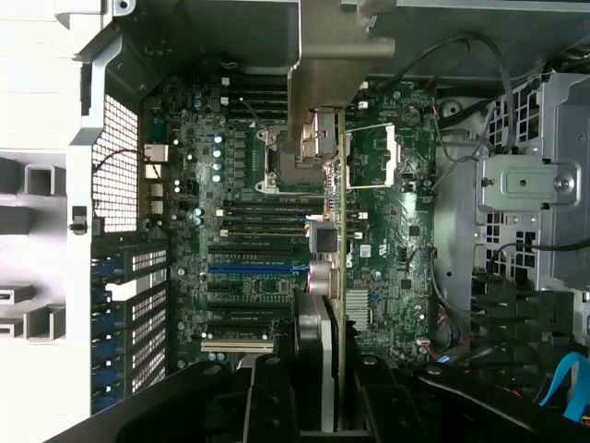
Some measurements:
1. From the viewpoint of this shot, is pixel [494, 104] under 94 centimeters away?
yes
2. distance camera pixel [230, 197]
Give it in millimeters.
390 millimeters
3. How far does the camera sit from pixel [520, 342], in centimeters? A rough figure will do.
32 centimeters
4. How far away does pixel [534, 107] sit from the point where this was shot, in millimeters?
332 millimeters
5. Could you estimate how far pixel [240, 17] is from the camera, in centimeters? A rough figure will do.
28 centimeters
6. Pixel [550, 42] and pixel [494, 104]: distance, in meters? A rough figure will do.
0.08 meters
